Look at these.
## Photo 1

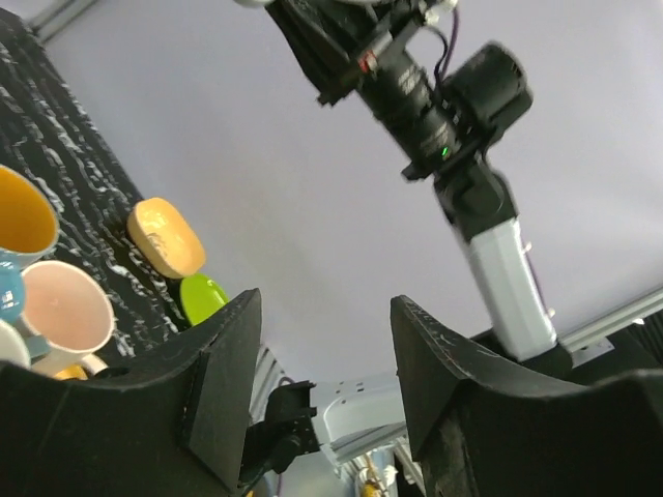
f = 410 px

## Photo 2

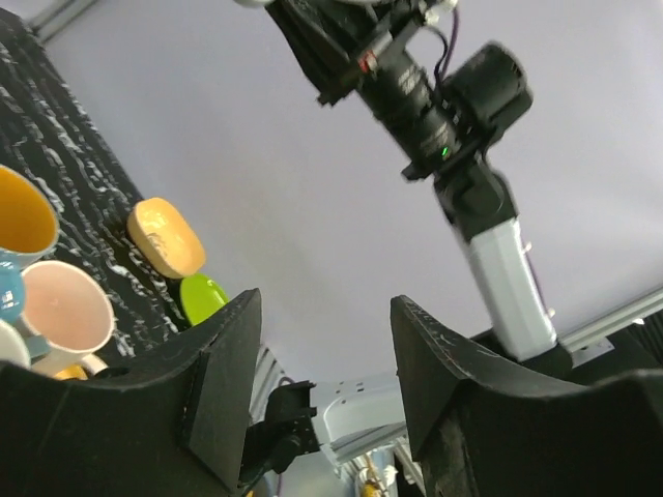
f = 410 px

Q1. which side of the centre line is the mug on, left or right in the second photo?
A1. left

